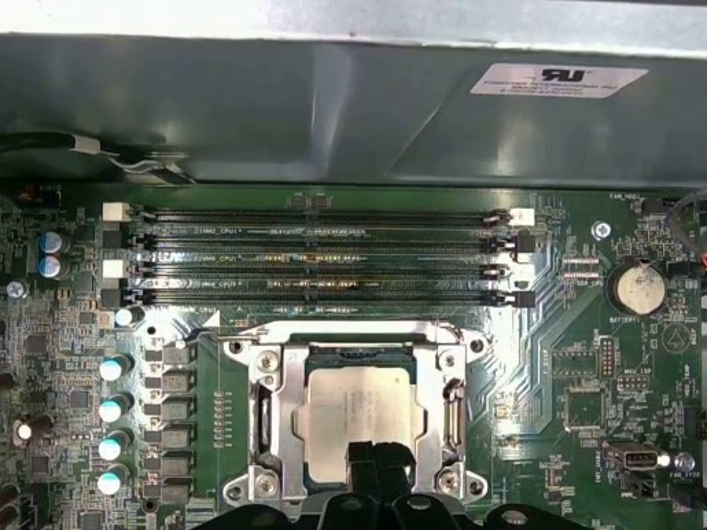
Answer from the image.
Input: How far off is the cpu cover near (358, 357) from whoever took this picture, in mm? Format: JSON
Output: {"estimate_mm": 207}
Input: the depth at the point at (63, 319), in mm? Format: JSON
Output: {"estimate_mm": 203}
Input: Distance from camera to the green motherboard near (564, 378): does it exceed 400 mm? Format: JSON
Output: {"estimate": false}
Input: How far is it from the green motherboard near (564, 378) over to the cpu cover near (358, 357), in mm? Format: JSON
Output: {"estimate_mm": 85}
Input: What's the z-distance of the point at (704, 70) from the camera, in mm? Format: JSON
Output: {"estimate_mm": 101}
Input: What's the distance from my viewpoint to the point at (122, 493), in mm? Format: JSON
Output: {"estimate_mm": 203}
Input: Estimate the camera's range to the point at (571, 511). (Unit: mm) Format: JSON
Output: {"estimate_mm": 220}
